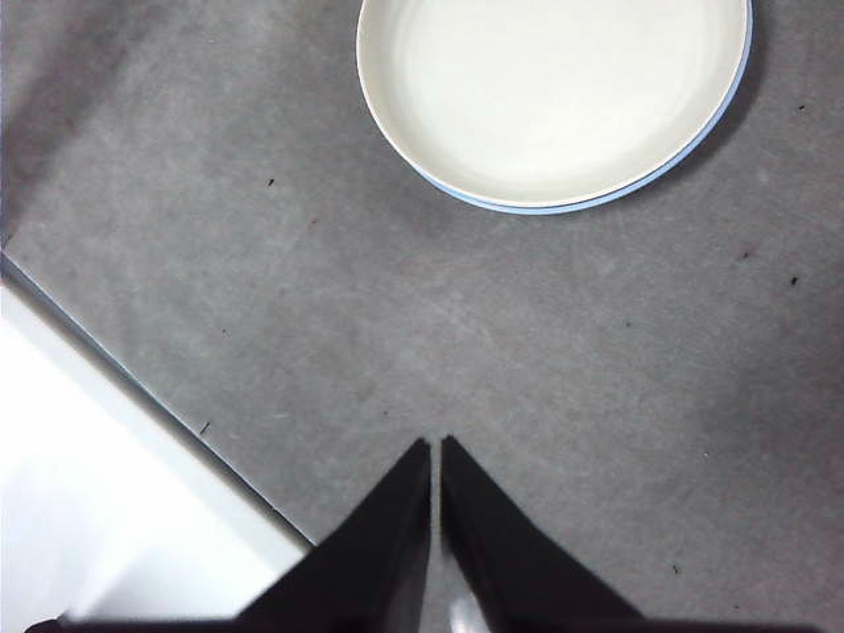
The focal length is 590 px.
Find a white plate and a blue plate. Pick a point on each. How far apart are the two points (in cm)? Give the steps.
White plate: pixel (553, 91), depth ≈ 33.5 cm
Blue plate: pixel (528, 206), depth ≈ 30.7 cm
Offset across the image ≈ 7.2 cm
Depth offset = 33.5 - 30.7 = 2.8 cm
Total distance = √(offset across the image² + depth offset²) = √(7.2² + 2.8²) = 7.7 cm
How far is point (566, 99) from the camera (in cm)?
33.2
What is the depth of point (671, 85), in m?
0.314
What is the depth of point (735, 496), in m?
0.276
